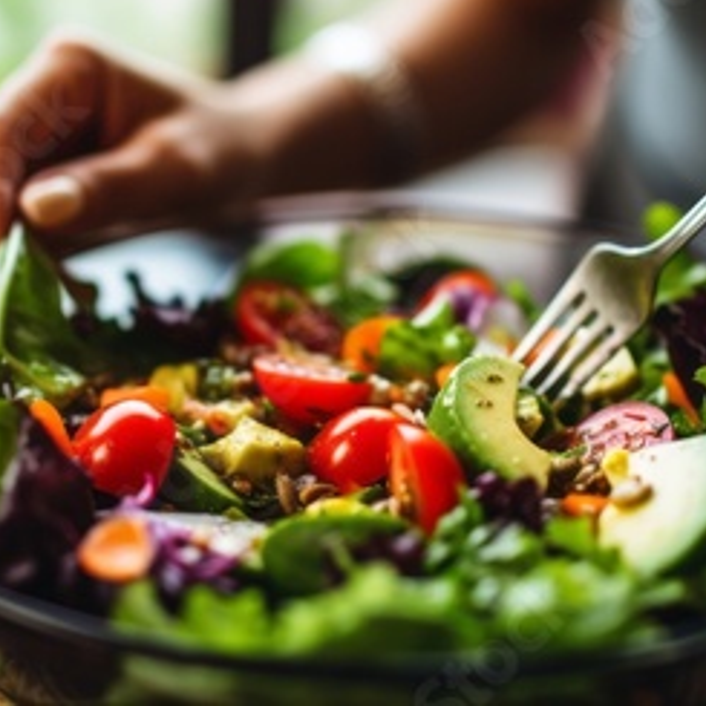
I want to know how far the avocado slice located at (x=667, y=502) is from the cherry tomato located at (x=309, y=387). 11.7 cm
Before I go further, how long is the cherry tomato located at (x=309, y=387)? 3.0 cm
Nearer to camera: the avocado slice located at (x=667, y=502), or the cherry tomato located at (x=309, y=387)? The avocado slice
